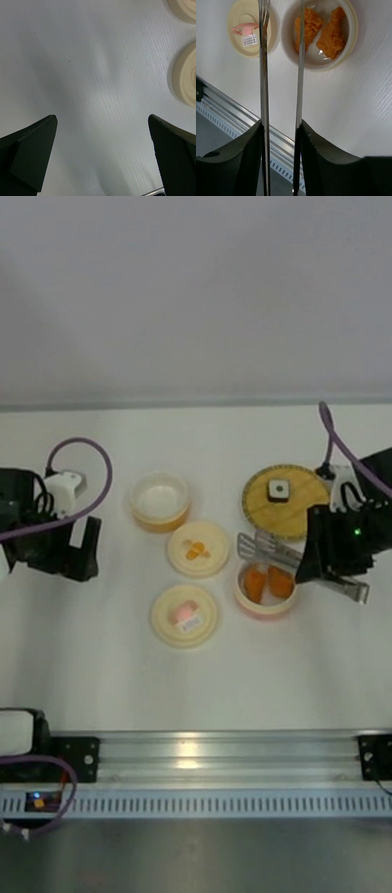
| the spot at pixel (332, 35) distance from viewpoint | 230 millimetres |
| the spot at pixel (368, 36)–the round cream bowl at pixel (320, 66) distance | 87 millimetres |
| depth offset the spot at pixel (211, 105) relative to the round cream bowl at pixel (320, 66) | 234 millimetres |
| depth order the spot at pixel (201, 107) vs the spot at pixel (288, 88) - farther | The spot at pixel (201, 107) |
